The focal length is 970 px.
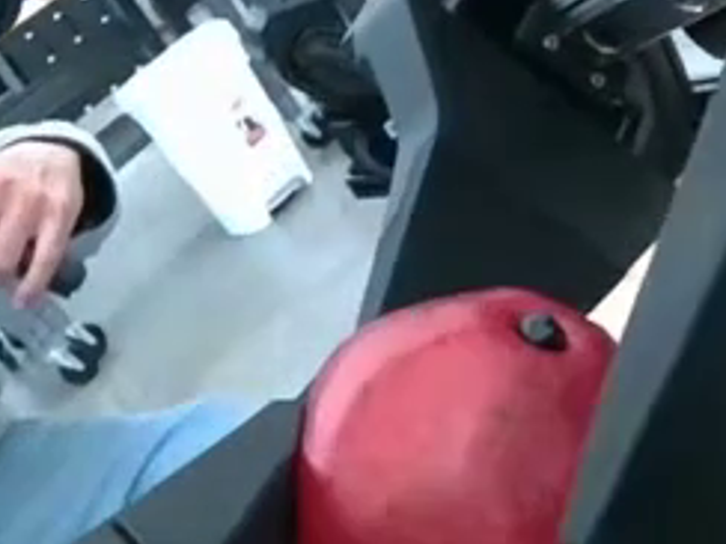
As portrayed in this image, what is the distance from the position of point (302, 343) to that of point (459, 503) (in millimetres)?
2571

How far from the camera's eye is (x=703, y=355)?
0.069m

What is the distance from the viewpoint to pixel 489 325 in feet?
0.313

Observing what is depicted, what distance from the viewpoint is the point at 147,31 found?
3.893 m

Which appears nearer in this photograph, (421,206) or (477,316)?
(477,316)

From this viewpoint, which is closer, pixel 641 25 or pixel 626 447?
pixel 626 447

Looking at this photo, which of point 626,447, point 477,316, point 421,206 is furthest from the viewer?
point 421,206

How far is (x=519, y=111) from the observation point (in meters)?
0.154

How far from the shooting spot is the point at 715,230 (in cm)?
6.8

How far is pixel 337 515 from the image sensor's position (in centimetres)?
8.8

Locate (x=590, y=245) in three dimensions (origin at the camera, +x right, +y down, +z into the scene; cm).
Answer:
(3.7, -0.4, 15.7)

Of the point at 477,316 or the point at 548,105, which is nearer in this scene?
the point at 477,316

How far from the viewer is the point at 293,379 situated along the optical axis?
2501 mm

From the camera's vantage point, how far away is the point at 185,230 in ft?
12.750

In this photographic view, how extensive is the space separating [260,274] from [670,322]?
3.117m

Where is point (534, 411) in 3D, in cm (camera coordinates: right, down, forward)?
(1.6, 1.3, 8.8)

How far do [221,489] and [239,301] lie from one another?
302.8 centimetres

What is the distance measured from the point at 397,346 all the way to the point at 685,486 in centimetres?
3.2

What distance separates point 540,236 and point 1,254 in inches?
17.60

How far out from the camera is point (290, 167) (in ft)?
11.429

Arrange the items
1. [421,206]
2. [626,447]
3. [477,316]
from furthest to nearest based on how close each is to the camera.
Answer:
[421,206] → [477,316] → [626,447]

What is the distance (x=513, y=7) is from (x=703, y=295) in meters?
0.102

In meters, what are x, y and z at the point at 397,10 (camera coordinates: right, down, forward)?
(0.006, -0.042, 0.155)
